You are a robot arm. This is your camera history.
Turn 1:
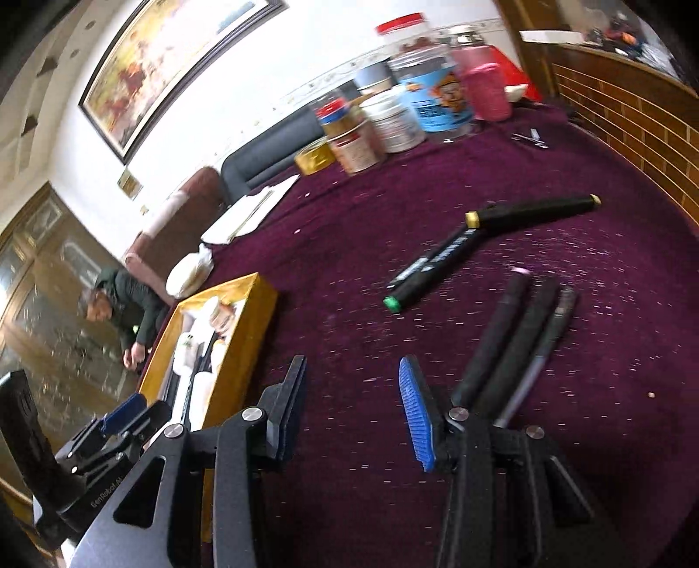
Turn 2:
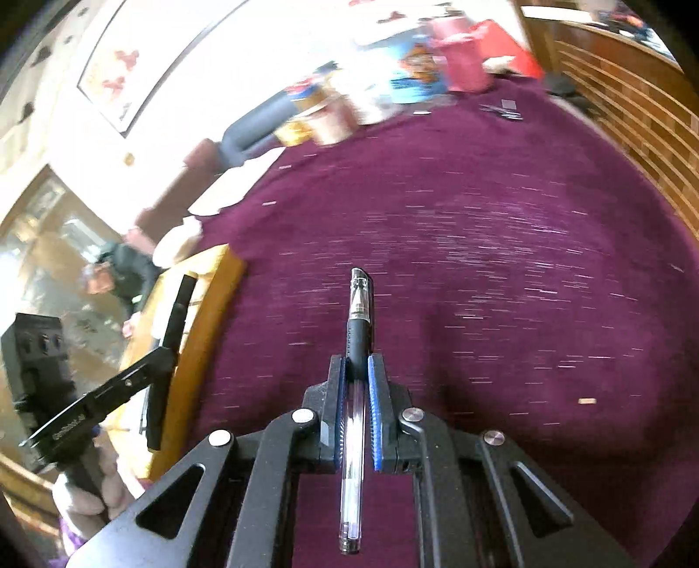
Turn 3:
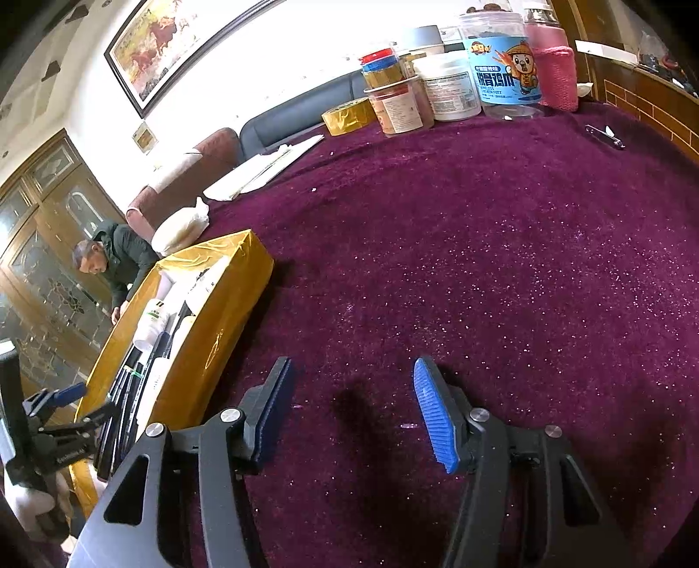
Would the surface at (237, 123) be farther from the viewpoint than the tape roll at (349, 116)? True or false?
true

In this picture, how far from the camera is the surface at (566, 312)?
approximately 10.7 cm

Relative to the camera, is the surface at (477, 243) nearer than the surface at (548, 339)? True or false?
false

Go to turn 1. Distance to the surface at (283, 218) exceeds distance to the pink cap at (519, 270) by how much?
approximately 31.0 cm

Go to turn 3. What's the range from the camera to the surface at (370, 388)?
approximately 13.0 cm

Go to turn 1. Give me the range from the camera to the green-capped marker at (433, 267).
approximately 22.0 cm

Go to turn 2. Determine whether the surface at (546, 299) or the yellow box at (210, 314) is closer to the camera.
the surface at (546, 299)

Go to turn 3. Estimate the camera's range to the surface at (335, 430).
approximately 12.2 cm

